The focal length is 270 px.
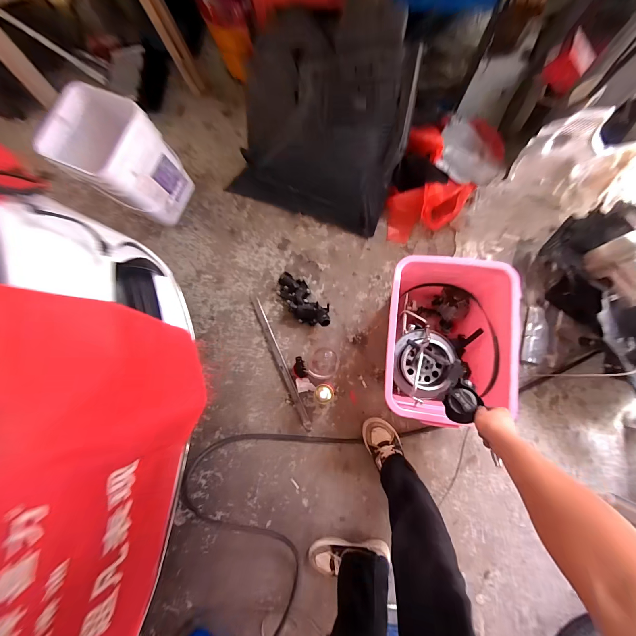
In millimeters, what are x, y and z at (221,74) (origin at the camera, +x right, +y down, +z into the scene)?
(-443, -1113, 1245)

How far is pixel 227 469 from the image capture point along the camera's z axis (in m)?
1.03

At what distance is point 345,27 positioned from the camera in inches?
30.59

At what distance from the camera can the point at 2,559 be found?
353 mm

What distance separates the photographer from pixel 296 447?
1036 millimetres

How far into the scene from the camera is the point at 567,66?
2.960ft

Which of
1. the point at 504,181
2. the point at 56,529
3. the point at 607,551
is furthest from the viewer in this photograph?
the point at 504,181

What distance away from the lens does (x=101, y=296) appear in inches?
22.03

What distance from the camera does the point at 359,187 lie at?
1.01 m

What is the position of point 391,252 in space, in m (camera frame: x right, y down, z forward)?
(0.301, -0.266, 1.113)

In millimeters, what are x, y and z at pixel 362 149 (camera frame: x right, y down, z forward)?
(152, -581, 939)

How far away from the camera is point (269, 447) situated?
3.396ft

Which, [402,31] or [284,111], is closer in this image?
[402,31]

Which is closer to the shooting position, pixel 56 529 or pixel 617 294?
pixel 56 529

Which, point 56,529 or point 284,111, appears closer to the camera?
point 56,529

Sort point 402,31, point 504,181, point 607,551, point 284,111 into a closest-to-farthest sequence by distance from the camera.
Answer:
point 607,551 < point 402,31 < point 284,111 < point 504,181

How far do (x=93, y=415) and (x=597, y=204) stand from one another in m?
1.65

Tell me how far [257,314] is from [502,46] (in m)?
1.53

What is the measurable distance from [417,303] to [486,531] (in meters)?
0.83

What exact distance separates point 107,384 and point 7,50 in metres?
1.56

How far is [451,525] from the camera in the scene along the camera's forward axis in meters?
0.97

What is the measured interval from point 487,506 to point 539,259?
929mm

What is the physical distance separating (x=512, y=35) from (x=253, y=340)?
64.60 inches
